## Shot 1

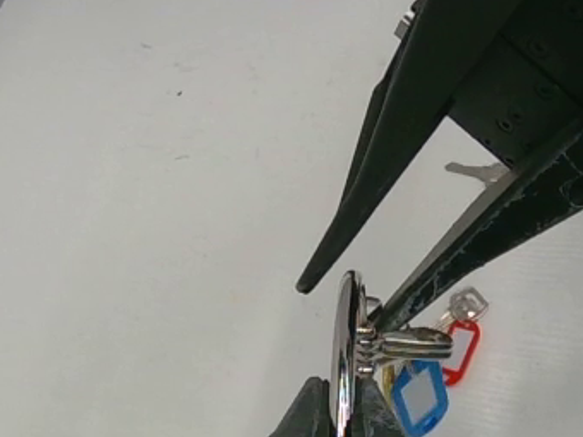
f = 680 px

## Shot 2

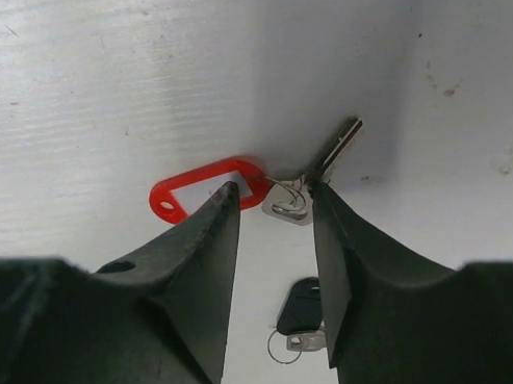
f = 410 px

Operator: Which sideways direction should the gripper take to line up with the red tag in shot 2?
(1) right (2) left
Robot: 2
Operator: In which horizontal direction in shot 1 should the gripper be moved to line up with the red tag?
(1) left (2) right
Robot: 2
